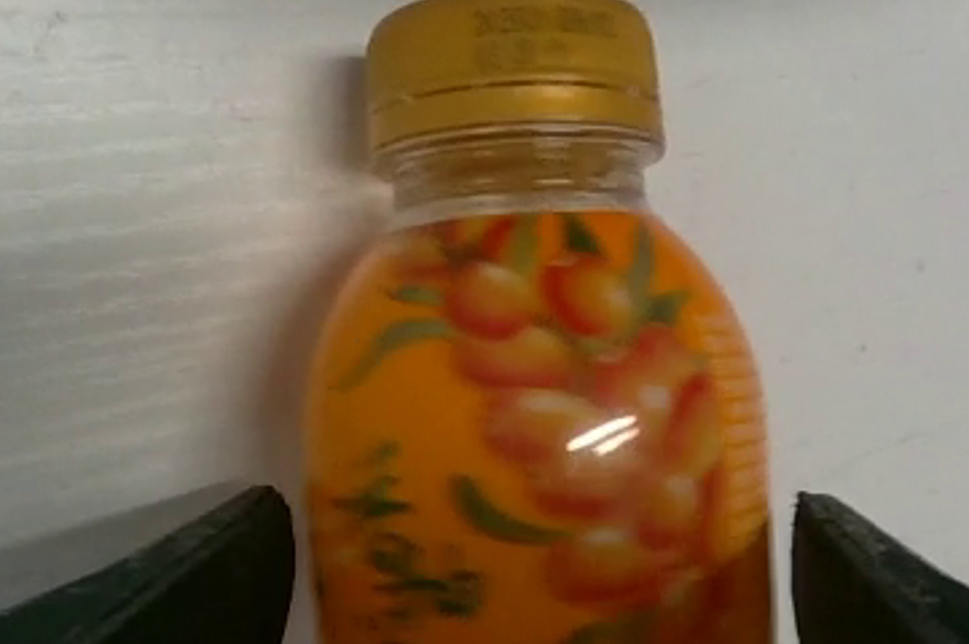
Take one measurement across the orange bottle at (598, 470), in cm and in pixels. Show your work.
Physical span ≈ 5.6 cm
Endpoints: (309, 488), (762, 461)
Apparent span = √((762 - 309)² + (488 - 461)²) = 454 px
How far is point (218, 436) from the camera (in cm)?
15.2
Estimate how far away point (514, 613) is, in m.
0.117
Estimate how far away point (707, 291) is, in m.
0.132
